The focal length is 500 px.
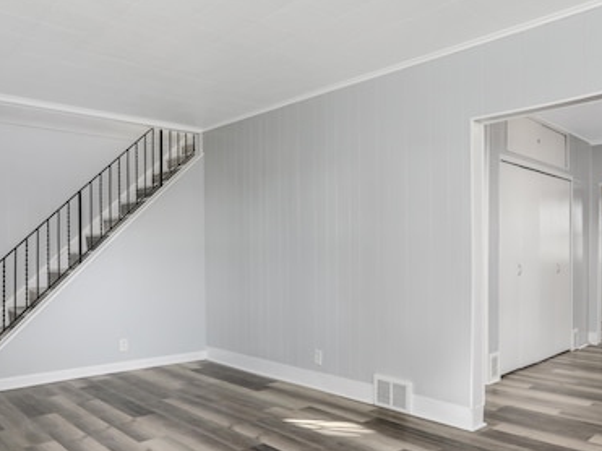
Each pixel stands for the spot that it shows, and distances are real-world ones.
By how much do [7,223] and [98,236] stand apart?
39.2 inches

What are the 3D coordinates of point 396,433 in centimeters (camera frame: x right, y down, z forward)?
(71, 154, 358)

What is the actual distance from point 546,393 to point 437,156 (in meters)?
2.53

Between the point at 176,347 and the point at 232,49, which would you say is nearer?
the point at 232,49

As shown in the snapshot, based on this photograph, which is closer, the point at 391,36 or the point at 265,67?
the point at 391,36

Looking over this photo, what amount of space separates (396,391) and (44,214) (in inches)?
197

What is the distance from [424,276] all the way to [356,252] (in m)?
0.77

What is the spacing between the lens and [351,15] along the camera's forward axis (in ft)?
11.0

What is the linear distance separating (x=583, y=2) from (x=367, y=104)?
1863mm

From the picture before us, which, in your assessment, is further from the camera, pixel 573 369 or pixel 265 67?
pixel 573 369

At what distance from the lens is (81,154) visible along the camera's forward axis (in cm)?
694

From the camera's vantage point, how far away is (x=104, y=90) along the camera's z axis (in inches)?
199

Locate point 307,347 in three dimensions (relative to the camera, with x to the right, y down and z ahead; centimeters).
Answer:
(8, 123, 500)

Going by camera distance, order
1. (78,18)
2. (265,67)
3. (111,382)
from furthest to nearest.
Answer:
(111,382) > (265,67) > (78,18)

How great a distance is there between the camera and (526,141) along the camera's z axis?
18.3 feet

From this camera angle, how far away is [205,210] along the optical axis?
6.66m

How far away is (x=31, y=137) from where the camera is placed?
21.8 ft

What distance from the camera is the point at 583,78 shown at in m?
3.08

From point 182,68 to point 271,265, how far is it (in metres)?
2.14

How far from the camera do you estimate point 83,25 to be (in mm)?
3637

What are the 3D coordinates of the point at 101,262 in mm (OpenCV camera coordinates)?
(-2200, 425, 5860)

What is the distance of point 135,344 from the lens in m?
6.01

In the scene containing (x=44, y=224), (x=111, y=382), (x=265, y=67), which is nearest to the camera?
(x=265, y=67)
